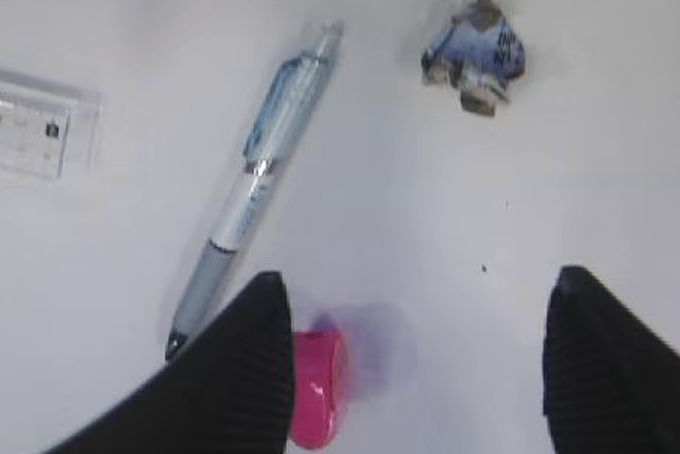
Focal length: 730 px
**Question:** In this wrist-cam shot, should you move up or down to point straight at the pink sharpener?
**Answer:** down

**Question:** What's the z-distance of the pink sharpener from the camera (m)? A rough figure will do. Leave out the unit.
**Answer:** 0.27

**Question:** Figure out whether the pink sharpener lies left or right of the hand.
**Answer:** left

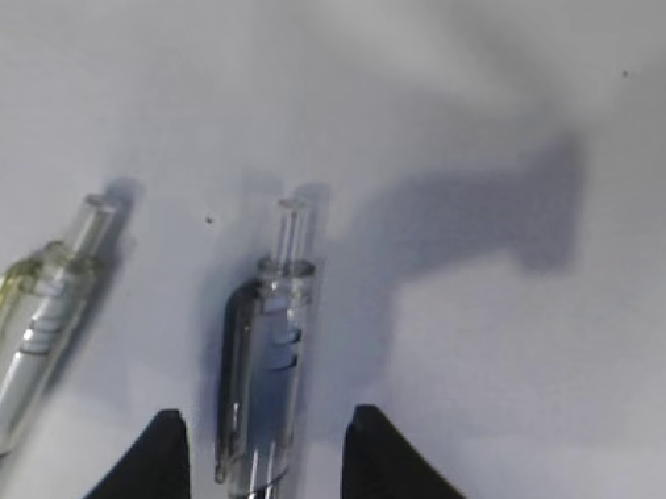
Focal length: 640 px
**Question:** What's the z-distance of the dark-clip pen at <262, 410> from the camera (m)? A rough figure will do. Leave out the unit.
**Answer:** 0.12

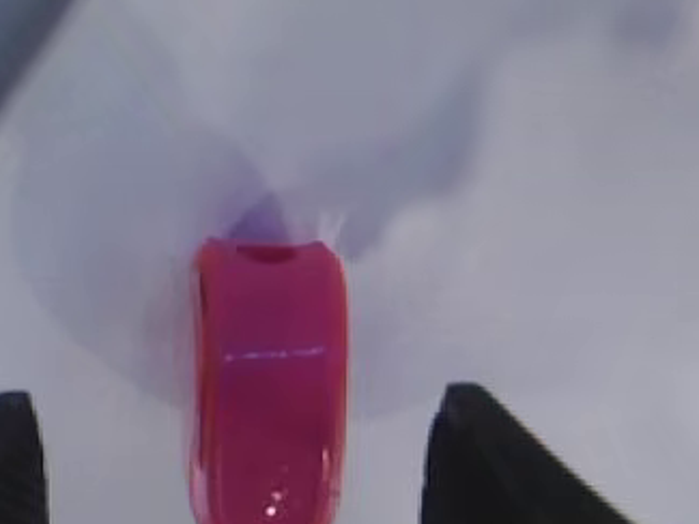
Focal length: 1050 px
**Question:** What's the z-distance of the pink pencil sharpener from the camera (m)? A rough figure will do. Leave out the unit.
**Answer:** 0.13

